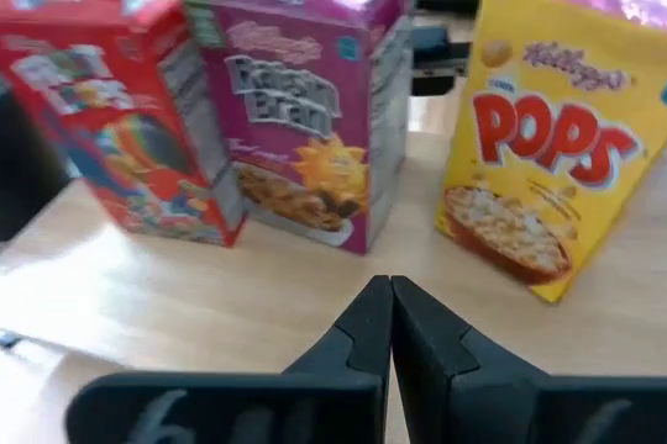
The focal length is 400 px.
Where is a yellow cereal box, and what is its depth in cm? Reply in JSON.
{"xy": [597, 69], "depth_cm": 11.5}
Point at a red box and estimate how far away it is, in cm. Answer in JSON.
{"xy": [98, 59], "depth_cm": 14.6}
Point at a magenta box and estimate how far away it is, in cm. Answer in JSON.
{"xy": [309, 57], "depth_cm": 13.8}
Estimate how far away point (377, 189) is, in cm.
18.6
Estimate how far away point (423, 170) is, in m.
0.254
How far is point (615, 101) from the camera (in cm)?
11.6
